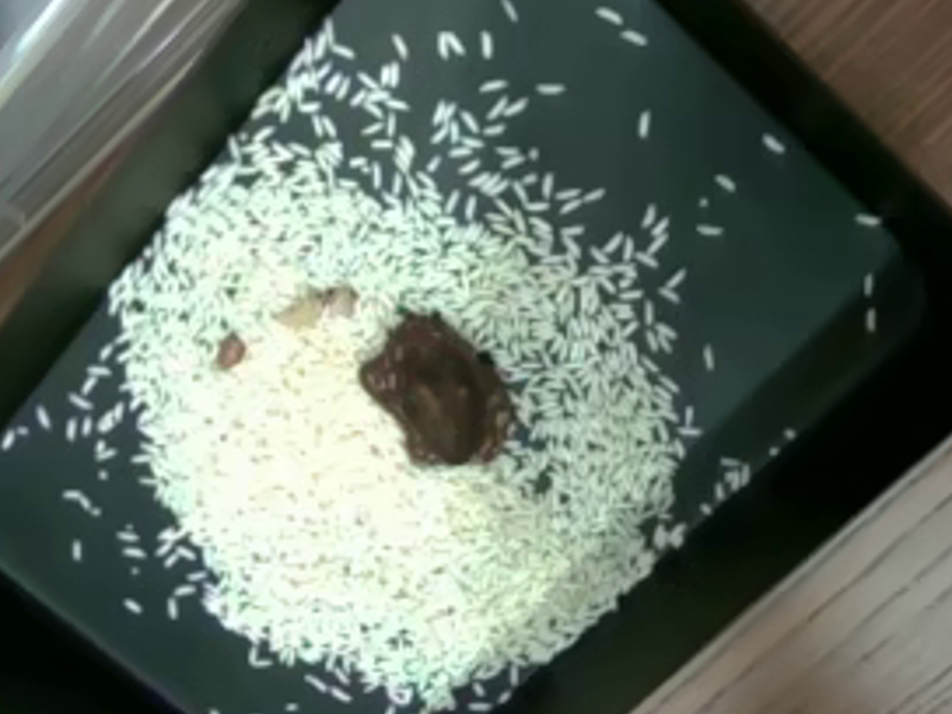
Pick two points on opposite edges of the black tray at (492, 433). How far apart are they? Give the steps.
Actual size ≈ 20.1 cm
Endpoints: (128, 155), (734, 618)
Size in pixels = √((734 − 128)² + (618 − 155)²) = 763 px
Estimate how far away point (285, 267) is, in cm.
30.8
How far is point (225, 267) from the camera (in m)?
0.31
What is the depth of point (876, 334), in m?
0.30
